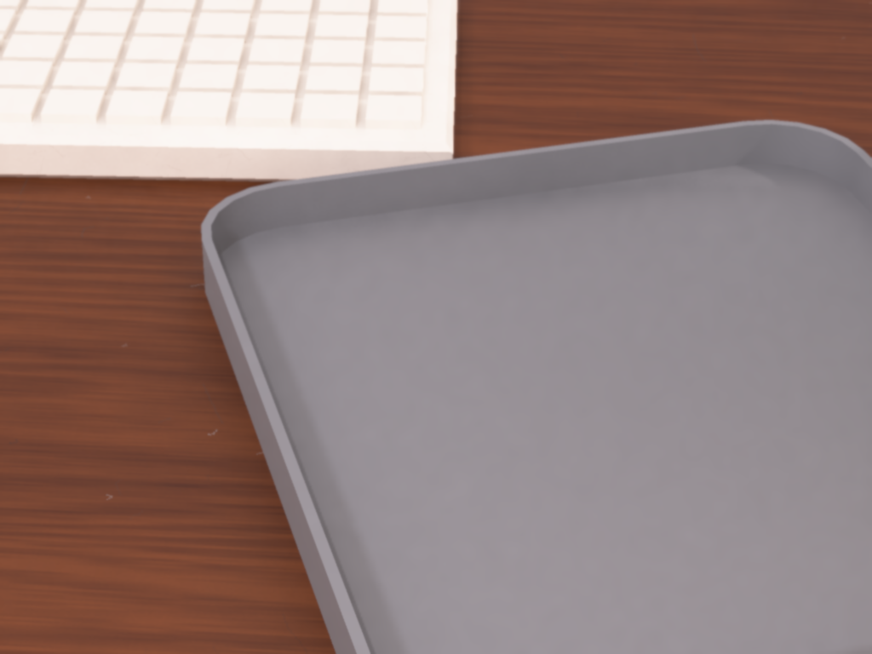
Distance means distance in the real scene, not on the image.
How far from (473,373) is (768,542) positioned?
0.302 ft

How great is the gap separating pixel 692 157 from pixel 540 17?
0.399ft

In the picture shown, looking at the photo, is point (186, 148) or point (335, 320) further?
point (186, 148)

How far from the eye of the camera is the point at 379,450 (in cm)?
47.0

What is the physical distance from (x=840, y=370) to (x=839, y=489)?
5.0cm

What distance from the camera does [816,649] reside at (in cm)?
41.4

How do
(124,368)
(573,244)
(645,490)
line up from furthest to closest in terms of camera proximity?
(573,244) → (124,368) → (645,490)

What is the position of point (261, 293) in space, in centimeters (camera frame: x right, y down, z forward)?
(-4.6, -0.9, 52.8)

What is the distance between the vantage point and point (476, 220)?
22.09 inches

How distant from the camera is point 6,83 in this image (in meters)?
0.60

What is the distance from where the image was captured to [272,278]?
535 millimetres

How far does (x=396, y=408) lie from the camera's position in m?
0.48

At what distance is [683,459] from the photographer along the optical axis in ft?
1.54

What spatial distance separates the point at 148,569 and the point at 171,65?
0.22 metres

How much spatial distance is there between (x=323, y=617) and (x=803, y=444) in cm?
12.6

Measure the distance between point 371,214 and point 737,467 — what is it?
0.15 meters

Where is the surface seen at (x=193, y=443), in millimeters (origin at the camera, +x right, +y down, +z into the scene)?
(-58, 28, 477)

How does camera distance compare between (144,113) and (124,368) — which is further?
(144,113)

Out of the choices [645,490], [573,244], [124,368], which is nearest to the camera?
[645,490]

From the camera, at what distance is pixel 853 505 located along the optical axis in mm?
454

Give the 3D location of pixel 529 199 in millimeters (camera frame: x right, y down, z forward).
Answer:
(27, -36, 572)

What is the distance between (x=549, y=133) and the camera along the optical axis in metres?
0.61
